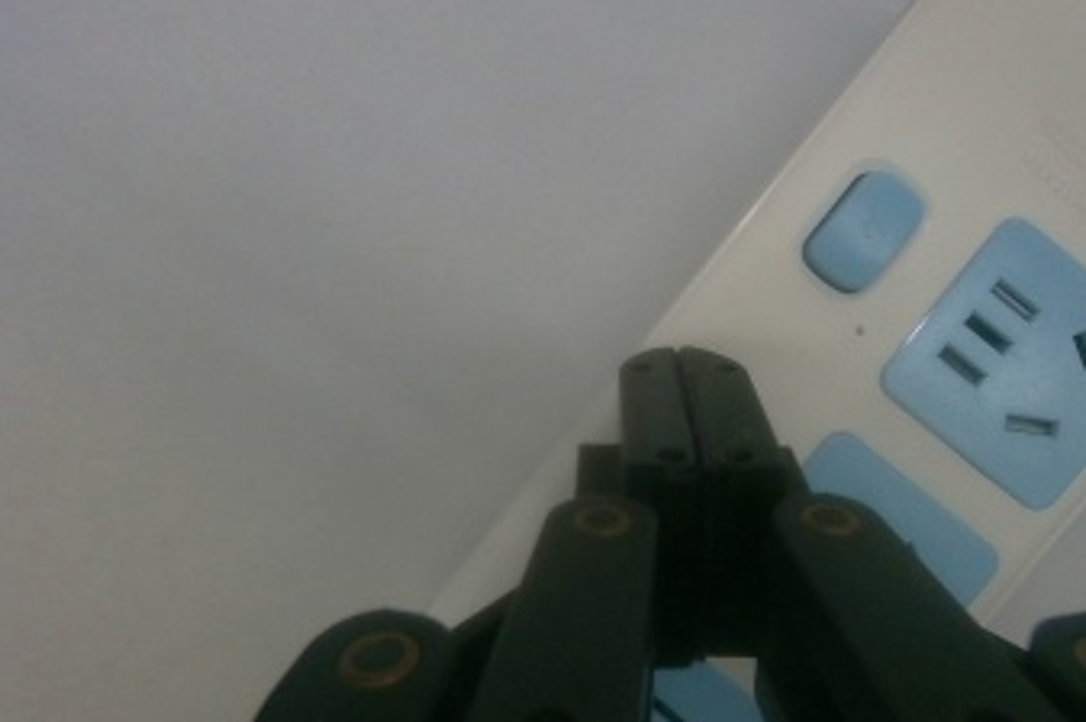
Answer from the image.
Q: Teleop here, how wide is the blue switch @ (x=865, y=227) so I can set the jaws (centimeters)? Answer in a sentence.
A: The true width of the blue switch @ (x=865, y=227) is 1.2 cm.
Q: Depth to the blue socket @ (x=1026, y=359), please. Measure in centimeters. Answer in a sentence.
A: From the lens, the blue socket @ (x=1026, y=359) is about 10.9 cm away.
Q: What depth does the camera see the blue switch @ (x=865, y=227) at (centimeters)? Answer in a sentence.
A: The distance between the lens and the blue switch @ (x=865, y=227) is 10.8 cm.
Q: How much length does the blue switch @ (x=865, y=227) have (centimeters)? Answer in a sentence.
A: The longest measurement of the blue switch @ (x=865, y=227) is around 1.9 cm.
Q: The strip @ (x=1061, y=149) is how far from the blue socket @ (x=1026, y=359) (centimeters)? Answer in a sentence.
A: In the real scene, the blue socket @ (x=1026, y=359) and the strip @ (x=1061, y=149) are separated by 3.3 cm, point to point.
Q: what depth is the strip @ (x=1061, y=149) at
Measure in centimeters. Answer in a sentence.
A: In camera coordinates, the strip @ (x=1061, y=149) has a depth of 10.8 cm.
